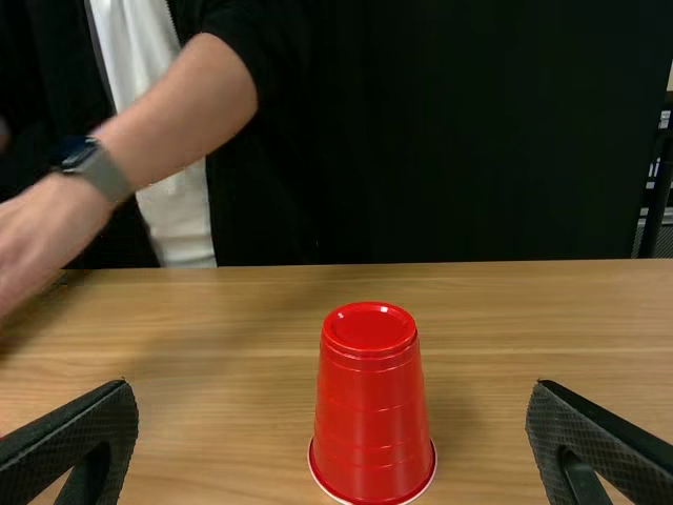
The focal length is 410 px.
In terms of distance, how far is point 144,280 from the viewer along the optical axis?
63.0cm

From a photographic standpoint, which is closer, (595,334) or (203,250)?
(595,334)

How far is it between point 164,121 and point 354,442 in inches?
12.95

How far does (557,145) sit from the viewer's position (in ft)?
2.376

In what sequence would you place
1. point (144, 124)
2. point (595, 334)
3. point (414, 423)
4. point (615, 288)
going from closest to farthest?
point (414, 423)
point (144, 124)
point (595, 334)
point (615, 288)

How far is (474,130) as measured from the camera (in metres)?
0.707

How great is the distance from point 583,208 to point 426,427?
2.207 ft

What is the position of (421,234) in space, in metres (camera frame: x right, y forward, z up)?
(0.173, 0.773, 0.038)

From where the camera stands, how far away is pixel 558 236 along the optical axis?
785 millimetres

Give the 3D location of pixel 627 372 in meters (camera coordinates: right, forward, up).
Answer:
(0.273, 0.370, -0.109)

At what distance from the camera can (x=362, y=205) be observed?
2.464 feet

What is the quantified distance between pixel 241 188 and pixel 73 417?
0.581 m

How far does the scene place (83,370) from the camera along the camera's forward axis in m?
0.423

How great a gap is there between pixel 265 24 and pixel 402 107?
0.309m

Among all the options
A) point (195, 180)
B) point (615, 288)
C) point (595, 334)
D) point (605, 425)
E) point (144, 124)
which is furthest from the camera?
point (195, 180)

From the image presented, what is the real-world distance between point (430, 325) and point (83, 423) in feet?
1.392

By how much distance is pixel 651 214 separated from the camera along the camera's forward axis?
3.177 feet

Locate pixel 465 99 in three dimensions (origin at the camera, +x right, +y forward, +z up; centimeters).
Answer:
(23.0, 68.8, 26.3)

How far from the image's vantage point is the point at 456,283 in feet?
1.834

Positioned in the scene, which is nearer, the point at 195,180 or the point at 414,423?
the point at 414,423

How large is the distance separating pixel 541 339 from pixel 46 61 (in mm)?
719

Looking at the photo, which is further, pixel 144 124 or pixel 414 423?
pixel 144 124

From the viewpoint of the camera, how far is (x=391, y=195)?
2.448ft
